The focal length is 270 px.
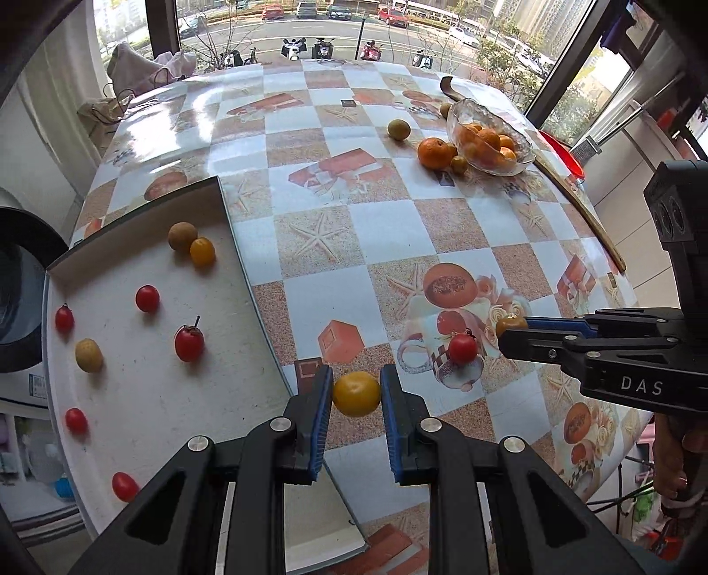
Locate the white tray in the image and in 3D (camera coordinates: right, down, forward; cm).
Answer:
(146,412), at (-15.2, 7.9, 14.2)

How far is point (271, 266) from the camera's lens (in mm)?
204

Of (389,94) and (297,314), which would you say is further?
(389,94)

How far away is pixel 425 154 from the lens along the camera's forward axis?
255mm

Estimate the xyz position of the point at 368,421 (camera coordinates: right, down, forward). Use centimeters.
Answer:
(0.8, 8.1, 17.5)

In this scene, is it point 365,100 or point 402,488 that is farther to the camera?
point 365,100

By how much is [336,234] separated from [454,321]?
4.74 inches

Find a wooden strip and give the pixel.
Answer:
[586, 214]

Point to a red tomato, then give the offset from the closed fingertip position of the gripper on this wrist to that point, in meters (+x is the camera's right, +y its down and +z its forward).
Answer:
[463,348], offset (0.077, -0.001, 0.054)

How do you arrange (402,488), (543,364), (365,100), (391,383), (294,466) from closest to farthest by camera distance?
(294,466)
(391,383)
(402,488)
(543,364)
(365,100)

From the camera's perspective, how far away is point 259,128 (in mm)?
262

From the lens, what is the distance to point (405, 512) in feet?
0.50

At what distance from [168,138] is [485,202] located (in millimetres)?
402

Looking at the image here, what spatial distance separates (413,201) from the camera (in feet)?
0.82

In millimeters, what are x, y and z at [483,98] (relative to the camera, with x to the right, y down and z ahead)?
(258, -414, 394)

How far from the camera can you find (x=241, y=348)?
175mm

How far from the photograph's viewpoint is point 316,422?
0.08m

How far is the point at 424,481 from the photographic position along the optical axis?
6.5 centimetres

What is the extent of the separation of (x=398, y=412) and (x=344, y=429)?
99mm

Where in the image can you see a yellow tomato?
[356,394]

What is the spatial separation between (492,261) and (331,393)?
0.21 m
